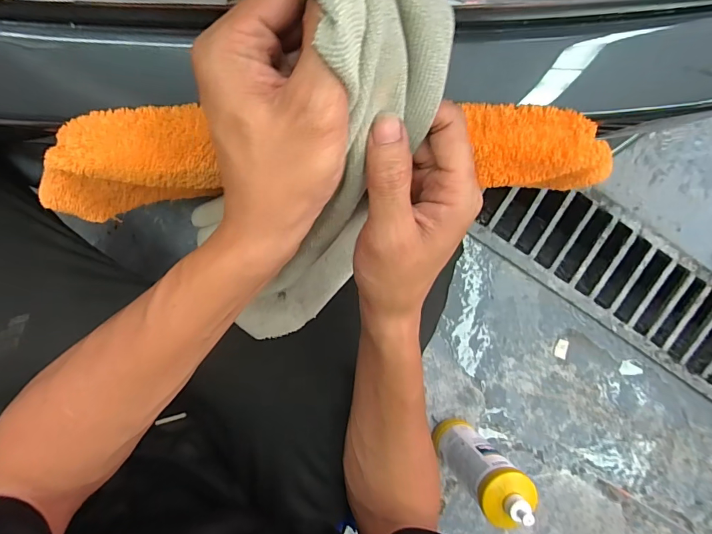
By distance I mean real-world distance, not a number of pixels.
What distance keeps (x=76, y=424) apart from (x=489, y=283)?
2.275 ft

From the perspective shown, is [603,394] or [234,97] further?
[603,394]

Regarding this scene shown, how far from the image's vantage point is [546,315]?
31.91 inches

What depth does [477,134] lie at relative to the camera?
0.28 metres

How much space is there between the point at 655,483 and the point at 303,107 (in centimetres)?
102.0

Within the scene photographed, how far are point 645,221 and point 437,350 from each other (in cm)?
45.4

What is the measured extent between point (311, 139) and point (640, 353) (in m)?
0.89

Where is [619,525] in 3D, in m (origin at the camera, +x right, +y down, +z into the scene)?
(0.508, 0.503, 0.840)

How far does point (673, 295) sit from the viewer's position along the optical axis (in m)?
0.84

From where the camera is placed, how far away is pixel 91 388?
0.773 feet

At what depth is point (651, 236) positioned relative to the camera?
32.42 inches

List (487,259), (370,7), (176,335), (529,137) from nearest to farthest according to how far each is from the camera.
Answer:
(370,7) → (176,335) → (529,137) → (487,259)

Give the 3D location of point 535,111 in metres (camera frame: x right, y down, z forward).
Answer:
(0.116, -0.101, 0.289)

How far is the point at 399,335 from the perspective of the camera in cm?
28.8

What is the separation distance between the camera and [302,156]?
18.8cm

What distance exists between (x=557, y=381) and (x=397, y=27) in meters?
0.79

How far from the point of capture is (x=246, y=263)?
0.21 metres

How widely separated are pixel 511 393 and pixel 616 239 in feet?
1.13

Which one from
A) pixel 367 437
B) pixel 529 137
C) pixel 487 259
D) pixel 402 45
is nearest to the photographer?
pixel 402 45

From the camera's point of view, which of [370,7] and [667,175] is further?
[667,175]

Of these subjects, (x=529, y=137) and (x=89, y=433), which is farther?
(x=529, y=137)

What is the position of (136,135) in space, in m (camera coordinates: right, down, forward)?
(-0.140, -0.084, 0.257)

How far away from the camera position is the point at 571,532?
32.41 inches
